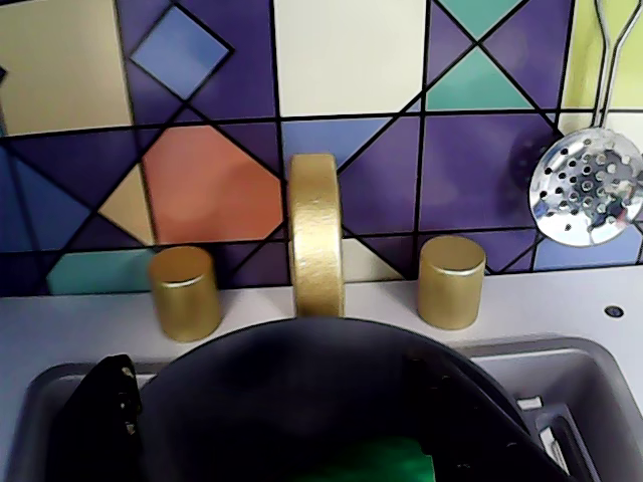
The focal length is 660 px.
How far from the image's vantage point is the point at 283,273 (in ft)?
1.801

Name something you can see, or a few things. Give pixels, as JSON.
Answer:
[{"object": "gold faucet", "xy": [316, 231]}, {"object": "sink", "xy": [40, 403]}, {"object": "green pineapple", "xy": [367, 463]}, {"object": "dark gray pot", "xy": [332, 393]}]
